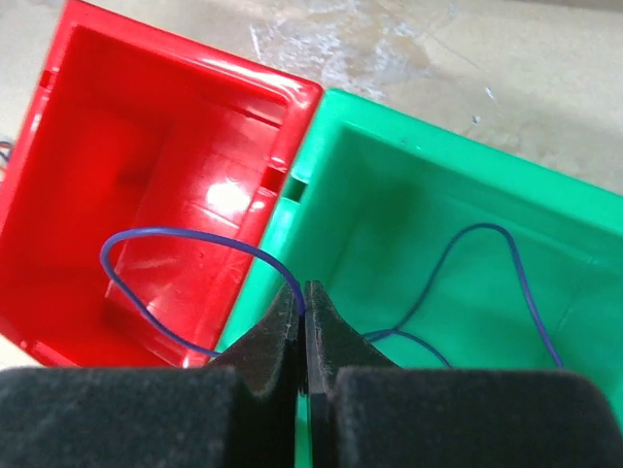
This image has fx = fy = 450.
Guess how far the surface at x=489, y=120 is from the lens. (Unit: cm)
Answer: 20.5 cm
Camera-to-surface at x=518, y=66 range? (Unit: cm)
Answer: 20.2 cm
What depth would a depth sensor at the camera report for the surface at x=188, y=269? (Unit: cm)
Answer: 24.8 cm
Which has the larger depth value, the surface at x=459, y=164 or the surface at x=207, y=85?
Answer: the surface at x=207, y=85
What's the z-distance of the surface at x=383, y=51 from the camera? (Unit: cm)
Answer: 22.1 cm
Depth reading at the surface at x=159, y=14? (Unit: cm)
Answer: 26.2 cm
